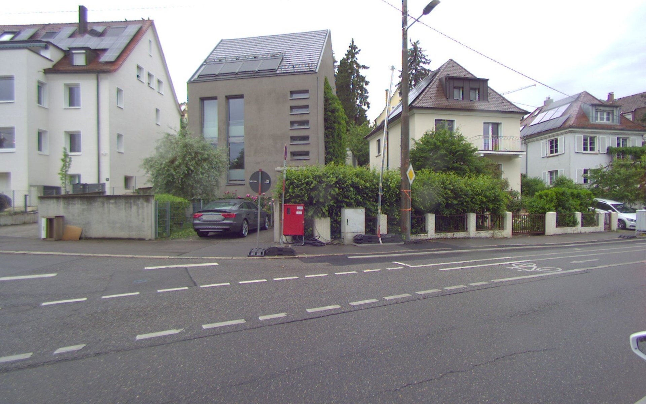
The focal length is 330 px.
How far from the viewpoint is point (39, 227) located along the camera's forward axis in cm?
1140

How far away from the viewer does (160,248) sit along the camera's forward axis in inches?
361

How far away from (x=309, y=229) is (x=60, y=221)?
882 cm

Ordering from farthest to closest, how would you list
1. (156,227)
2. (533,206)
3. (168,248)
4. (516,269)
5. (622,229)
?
(622,229) → (533,206) → (156,227) → (168,248) → (516,269)

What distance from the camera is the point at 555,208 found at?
18.2 metres

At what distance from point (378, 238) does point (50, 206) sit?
1162 cm

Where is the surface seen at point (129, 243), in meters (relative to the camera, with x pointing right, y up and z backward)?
(-6.00, -1.14, -10.16)

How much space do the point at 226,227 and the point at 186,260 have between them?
4134 mm

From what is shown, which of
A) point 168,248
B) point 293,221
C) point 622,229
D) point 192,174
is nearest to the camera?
point 168,248

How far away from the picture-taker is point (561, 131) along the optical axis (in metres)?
31.7

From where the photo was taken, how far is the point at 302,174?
37.8ft

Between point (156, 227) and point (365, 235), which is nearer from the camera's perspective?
point (365, 235)

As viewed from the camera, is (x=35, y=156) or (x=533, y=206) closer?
(x=533, y=206)

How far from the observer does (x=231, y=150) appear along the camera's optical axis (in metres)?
22.1

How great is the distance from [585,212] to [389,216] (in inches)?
543

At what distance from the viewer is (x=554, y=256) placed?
9.49 metres

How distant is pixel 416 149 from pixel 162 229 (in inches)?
556

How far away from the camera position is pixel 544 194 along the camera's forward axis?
18110 millimetres

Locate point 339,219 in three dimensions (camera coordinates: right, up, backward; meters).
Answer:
(0.49, -0.50, -11.58)

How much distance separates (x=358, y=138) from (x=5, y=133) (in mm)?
32210

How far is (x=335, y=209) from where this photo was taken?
1171 cm

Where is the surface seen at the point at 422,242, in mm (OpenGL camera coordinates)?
(3370, -1280, -11531)

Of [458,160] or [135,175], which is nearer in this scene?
[458,160]
